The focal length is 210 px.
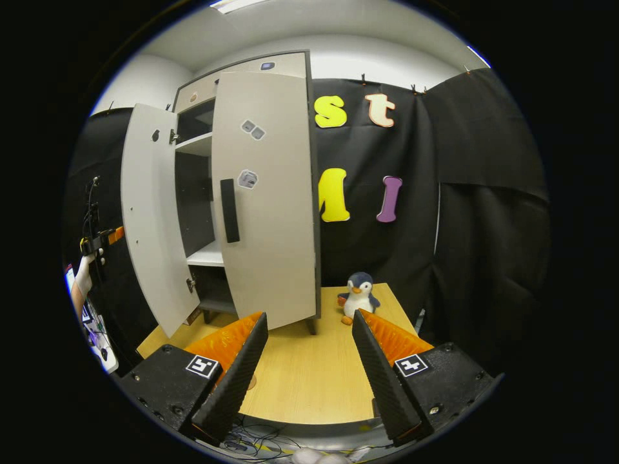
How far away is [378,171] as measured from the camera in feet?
3.32

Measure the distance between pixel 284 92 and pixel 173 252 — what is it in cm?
67.9

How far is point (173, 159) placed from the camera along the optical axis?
575 mm

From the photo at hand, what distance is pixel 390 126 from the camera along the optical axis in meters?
0.94

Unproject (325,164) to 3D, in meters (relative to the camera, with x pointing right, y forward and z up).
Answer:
(0.085, 0.993, 0.396)

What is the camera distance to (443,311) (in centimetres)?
104.6

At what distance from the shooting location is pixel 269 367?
0.51 meters

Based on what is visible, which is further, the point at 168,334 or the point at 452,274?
the point at 452,274

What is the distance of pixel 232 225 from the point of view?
18.94 inches

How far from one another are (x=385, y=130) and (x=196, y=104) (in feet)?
3.09

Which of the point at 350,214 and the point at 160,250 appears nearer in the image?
the point at 160,250

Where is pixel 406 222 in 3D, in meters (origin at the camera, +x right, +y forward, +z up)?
(0.562, 1.089, 0.064)

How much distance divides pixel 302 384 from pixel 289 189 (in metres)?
0.63

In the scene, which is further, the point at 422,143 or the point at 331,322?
the point at 422,143

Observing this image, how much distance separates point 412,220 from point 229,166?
1022mm

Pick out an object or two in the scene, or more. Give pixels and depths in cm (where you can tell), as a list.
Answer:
- dark handle (228, 209): 46.7 cm
- coaster (251, 383)
- toy penguin (358, 296): 69.9 cm
- wooden table (305, 380): 45.2 cm
- grey cabinet (254, 64)

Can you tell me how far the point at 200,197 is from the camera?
30.26 inches

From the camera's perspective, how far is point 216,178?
17.97 inches
